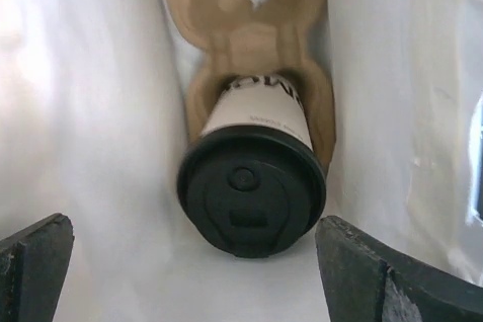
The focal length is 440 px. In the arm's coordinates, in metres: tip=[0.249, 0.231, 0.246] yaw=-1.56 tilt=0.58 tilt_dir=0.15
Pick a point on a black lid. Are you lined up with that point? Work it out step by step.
Black lid: at (250, 176)
Going straight down, the gripper lands at: (213, 148)
Gap right in the image ≈ 0.022 m
Gap up in the image ≈ -0.014 m
Image right, in the arm's axes = (cos(yaw), sin(yaw)) = (cos(-1.56), sin(-1.56)) = (0.011, -1.000)
Image up, in the arm's axes = (-sin(yaw), cos(yaw)) = (1.000, 0.011)
Move = gap right × image right + gap up × image up = 0.022 × (0.011, -1.000) + (-0.014) × (1.000, 0.011) = (-0.014, -0.022) m
Goal = tip + move = (0.249, 0.231) + (-0.014, -0.022) = (0.235, 0.209) m
Distance to move = √((-0.014)² + (-0.022)²) = 0.026 m
Lined up (within 0.02 m)? 0.026 ≥ 0.02, so no
